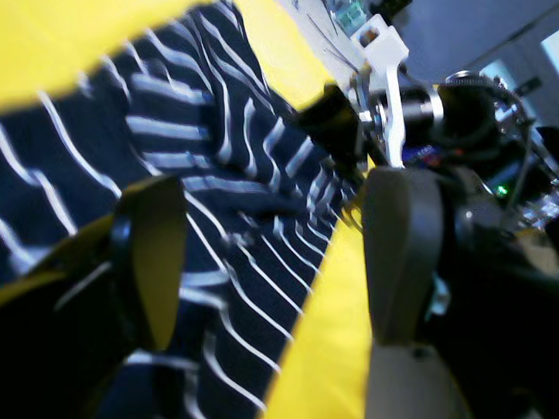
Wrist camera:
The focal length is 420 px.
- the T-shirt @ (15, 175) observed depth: 19.6 cm
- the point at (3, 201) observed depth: 18.7 cm
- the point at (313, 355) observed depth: 29.4 cm
